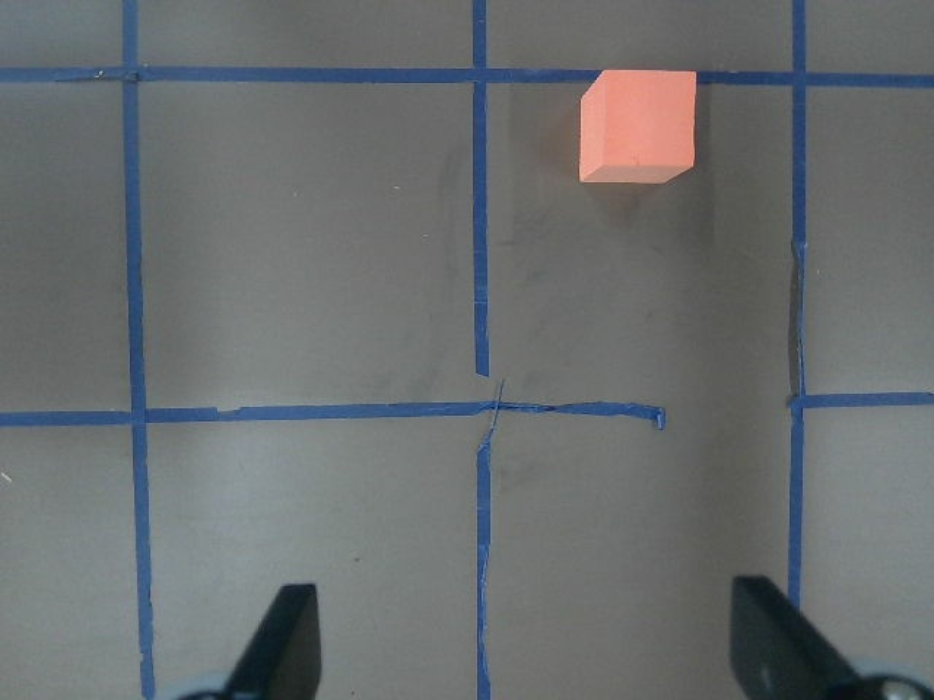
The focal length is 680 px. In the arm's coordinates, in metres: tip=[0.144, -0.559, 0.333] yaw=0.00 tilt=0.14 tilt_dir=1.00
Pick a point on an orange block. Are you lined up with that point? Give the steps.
Orange block: pixel (637, 113)
Where the gripper would land: (457, 436)
Offset right in the picture ≈ 0.116 m
Offset up in the picture ≈ 0.210 m
Picture right, in the arm's axes = (cos(yaw), sin(yaw)) = (cos(0.00), sin(0.00)) = (1.000, 0.000)
Picture up, in the arm's axes = (-sin(yaw), cos(yaw)) = (0.000, 1.000)
Move = offset right × picture right + offset up × picture up = 0.116 × (1.000, 0.000) + 0.210 × (0.000, 1.000) = (0.116, 0.210) m
Target = tip + move = (0.144, -0.559) + (0.116, 0.210) = (0.260, -0.349) m
Length of the move = √(0.116² + 0.210²) = 0.240 m
Lined up (within 0.02 m)? 0.240 ≥ 0.02, so no
